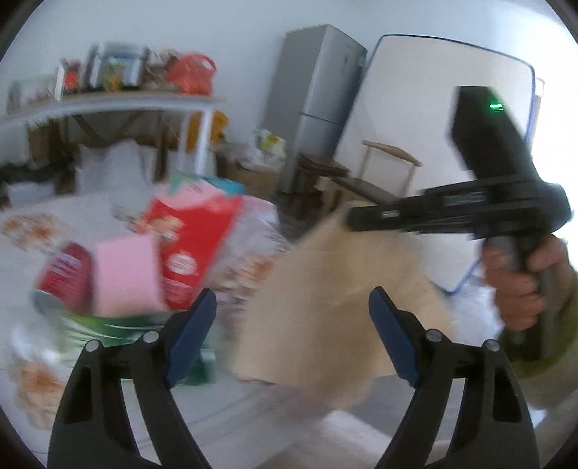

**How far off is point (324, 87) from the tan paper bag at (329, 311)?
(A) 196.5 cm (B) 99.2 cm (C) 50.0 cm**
(A)

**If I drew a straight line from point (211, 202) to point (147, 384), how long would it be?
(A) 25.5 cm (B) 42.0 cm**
(A)

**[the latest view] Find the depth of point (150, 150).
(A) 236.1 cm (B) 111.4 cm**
(B)

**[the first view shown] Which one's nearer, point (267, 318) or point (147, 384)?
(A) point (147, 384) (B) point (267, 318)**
(A)

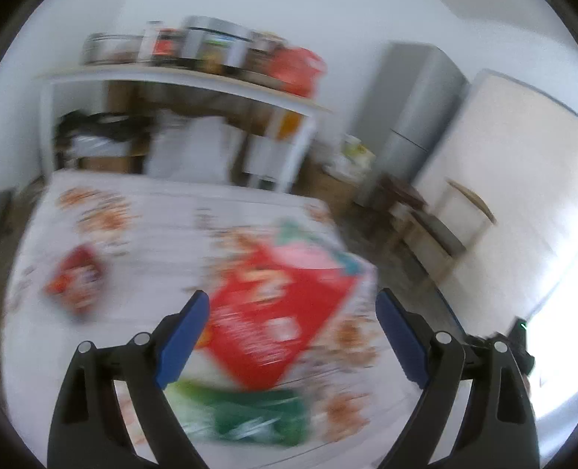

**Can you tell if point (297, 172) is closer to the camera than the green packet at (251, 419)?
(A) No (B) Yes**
(A)

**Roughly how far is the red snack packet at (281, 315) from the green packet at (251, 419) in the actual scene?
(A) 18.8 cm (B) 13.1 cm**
(B)

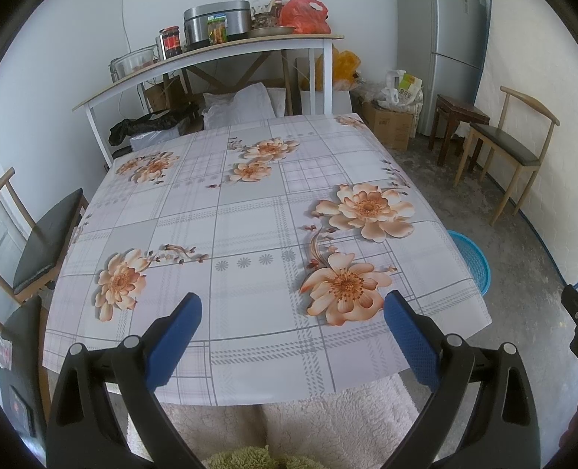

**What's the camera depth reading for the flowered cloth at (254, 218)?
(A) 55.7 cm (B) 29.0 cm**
(B)

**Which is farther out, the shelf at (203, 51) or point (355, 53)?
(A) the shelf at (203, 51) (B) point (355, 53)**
(B)

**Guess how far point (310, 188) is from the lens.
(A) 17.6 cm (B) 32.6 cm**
(B)

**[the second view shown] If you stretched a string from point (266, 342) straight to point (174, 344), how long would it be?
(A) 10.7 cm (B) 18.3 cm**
(B)

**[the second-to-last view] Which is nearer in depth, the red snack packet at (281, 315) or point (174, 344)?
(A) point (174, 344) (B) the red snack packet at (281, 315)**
(A)

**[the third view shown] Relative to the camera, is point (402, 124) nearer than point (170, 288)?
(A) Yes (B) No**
(B)

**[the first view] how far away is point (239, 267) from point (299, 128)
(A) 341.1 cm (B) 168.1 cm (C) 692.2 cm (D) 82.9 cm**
(B)

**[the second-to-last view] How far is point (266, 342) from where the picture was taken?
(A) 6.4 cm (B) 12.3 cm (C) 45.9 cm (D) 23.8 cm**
(D)

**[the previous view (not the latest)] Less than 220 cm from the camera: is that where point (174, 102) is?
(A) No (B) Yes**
(B)

